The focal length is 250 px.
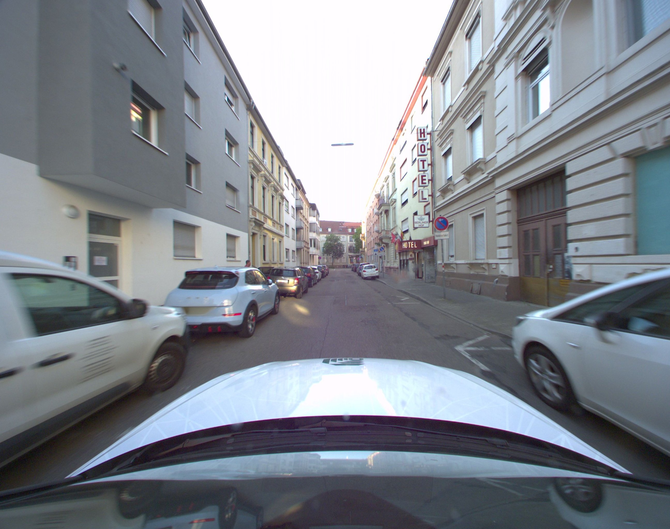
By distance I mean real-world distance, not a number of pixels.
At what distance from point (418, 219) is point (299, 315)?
11815mm

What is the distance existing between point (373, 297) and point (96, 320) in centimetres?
1024

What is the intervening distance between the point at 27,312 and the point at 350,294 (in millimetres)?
11706

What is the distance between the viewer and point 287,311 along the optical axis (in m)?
8.55

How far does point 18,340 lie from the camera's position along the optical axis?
5.66ft

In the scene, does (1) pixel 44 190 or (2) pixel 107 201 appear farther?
(2) pixel 107 201

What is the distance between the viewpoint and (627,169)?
5231 mm

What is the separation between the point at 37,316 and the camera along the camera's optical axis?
188 centimetres

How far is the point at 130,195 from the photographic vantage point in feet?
20.9

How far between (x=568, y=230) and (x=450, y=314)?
12.0ft

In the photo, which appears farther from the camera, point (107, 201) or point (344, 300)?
point (344, 300)

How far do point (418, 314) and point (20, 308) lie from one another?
7.56m

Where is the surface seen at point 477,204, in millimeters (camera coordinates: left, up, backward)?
(-6054, 2538, -11042)

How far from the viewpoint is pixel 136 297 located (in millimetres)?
2826

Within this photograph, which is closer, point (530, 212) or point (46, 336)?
point (46, 336)

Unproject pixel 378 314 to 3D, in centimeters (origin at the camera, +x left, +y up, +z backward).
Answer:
(-120, -156, -768)

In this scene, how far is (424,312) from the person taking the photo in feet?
26.0

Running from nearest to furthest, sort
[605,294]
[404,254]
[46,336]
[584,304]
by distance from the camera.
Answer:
[46,336] < [605,294] < [584,304] < [404,254]

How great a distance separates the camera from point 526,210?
334 inches

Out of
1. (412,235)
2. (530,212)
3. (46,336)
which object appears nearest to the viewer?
(46,336)

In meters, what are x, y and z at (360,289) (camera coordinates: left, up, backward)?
(-1.33, -1.61, -15.56)

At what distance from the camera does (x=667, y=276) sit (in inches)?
71.1

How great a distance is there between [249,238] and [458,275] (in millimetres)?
12366
